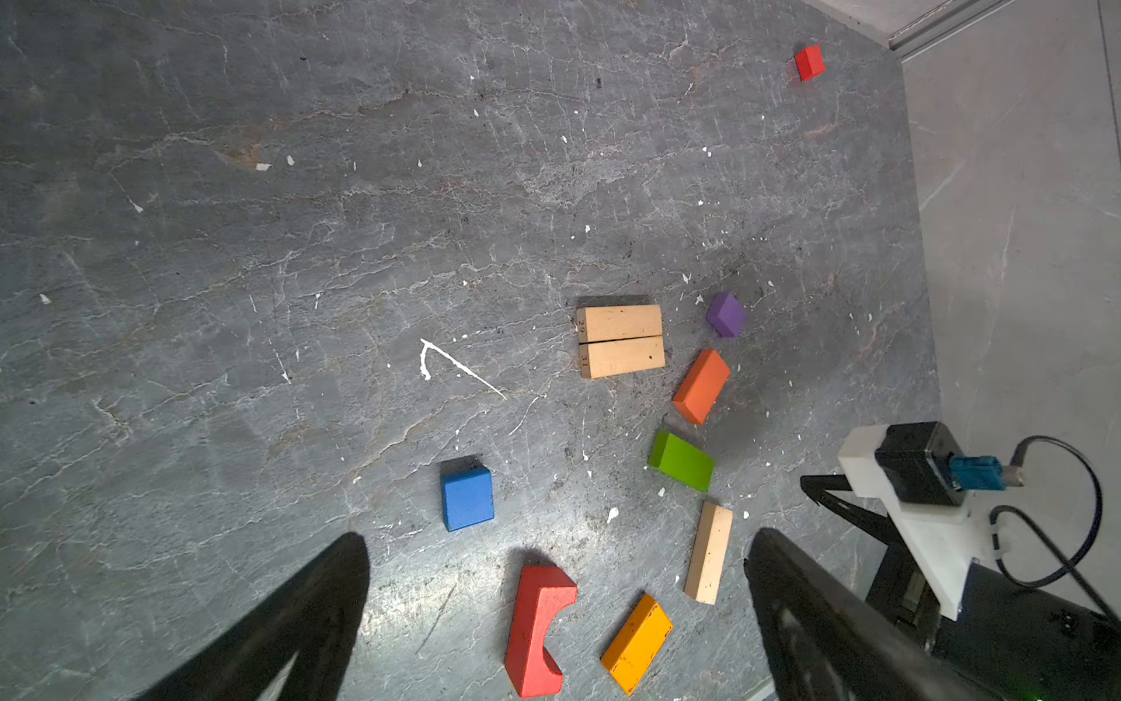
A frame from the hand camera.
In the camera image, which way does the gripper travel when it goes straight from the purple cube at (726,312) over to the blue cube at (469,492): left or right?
left
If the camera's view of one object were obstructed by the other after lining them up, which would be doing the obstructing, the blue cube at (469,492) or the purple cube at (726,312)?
the blue cube
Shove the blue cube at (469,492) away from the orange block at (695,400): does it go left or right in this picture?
left
